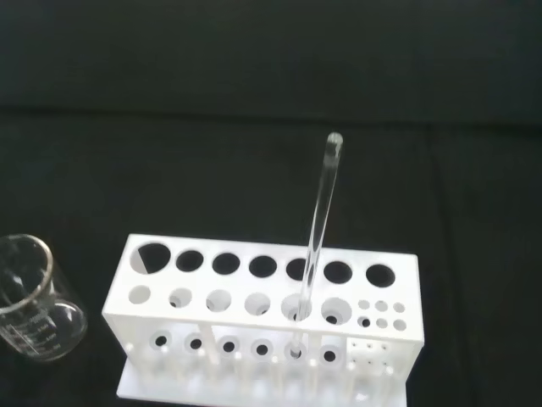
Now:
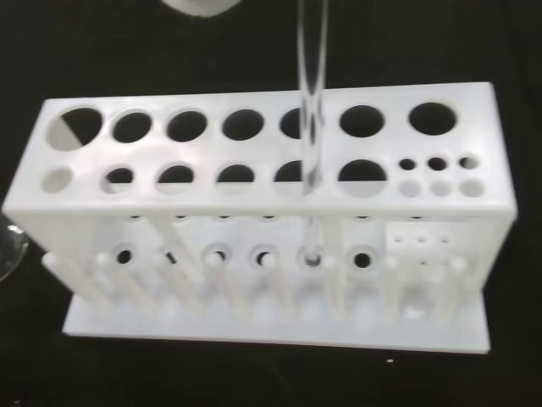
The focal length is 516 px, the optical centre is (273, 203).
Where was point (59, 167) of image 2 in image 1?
[141, 286]
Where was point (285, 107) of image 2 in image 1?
[291, 257]
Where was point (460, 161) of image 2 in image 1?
[394, 306]
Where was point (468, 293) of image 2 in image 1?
[396, 385]
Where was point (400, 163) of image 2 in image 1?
[359, 303]
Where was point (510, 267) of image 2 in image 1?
[425, 368]
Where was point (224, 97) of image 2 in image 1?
[252, 245]
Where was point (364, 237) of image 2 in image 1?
[332, 340]
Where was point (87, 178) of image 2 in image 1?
[160, 295]
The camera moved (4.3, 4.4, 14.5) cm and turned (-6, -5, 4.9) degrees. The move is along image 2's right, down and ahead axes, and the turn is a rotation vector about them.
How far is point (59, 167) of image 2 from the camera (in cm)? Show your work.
Same point in image 1: (141, 286)
Lens distortion: small
Without the rotation = (141, 286) rotated by (6, 5, -4.9) degrees = (194, 239)
Shift in x = 194 - 59 = 135 px
Pixels from centre = 194 - 273 = -79 px
Depth = (focal length * move right - pixels from centre * move ahead) / shift = (516 * 4.3 - (-79) * 14.5) / 135 = (2218.8 - (-1145.5)) / 135 = 3364.3 / 135 = 24.9 cm
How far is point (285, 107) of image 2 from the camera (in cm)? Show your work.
Same point in image 1: (291, 257)
Lens distortion: small
Without the rotation = (291, 257) rotated by (6, 5, -4.9) degrees = (338, 199)
Shift in y = 199 - 107 = 92 px
Pixels from centre = 199 - 203 = -4 px
Depth = (focal length * move down - pixels from centre * move ahead) / shift = (516 * 4.4 - (-4) * 14.5) / 92 = (2270.4 - (-58)) / 92 = 2328.4 / 92 = 25.3 cm
